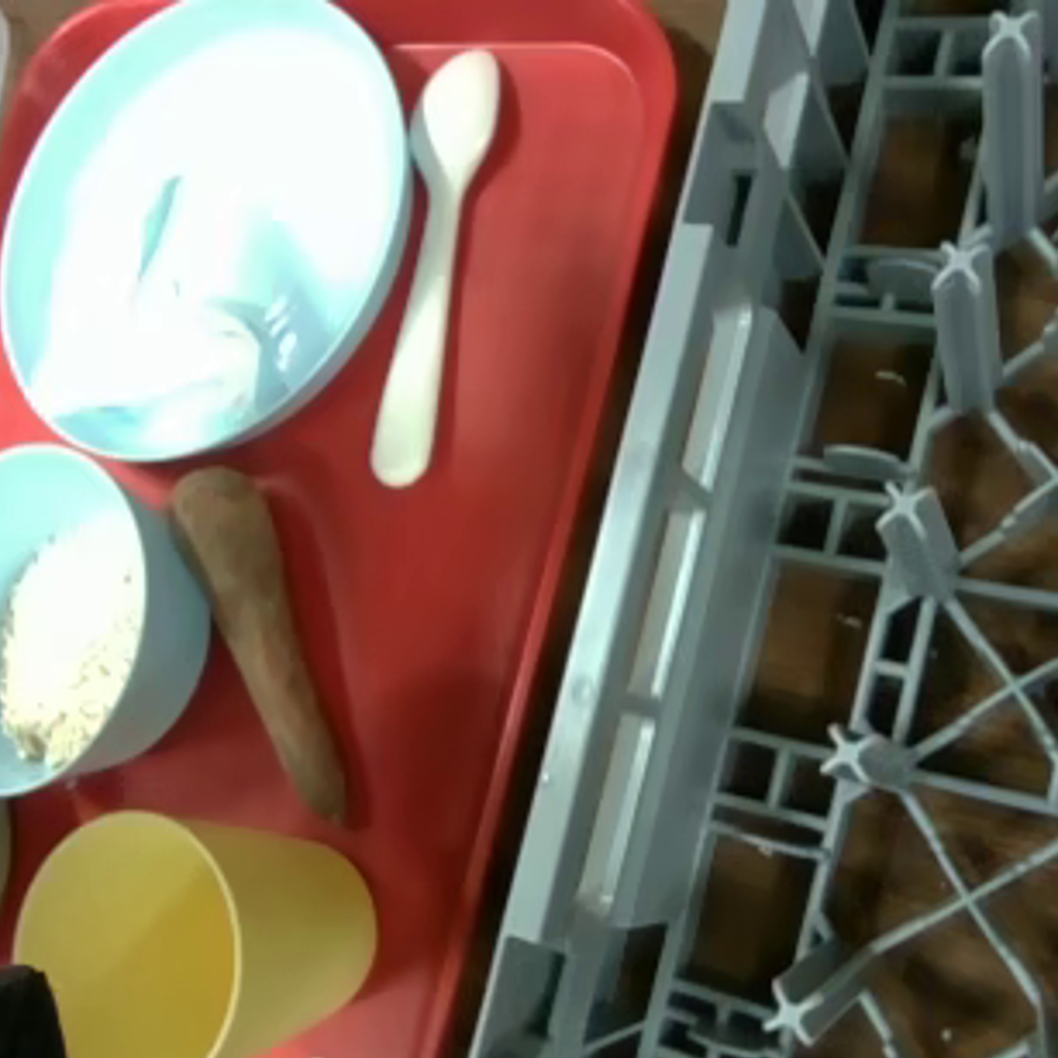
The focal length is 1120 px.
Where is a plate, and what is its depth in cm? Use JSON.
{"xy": [201, 253], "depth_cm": 42.6}
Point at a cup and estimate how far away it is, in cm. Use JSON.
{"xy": [194, 932], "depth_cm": 34.8}
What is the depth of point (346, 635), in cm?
37.6
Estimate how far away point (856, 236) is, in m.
0.325
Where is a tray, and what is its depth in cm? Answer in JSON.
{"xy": [432, 563], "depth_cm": 36.8}
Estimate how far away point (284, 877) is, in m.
0.313
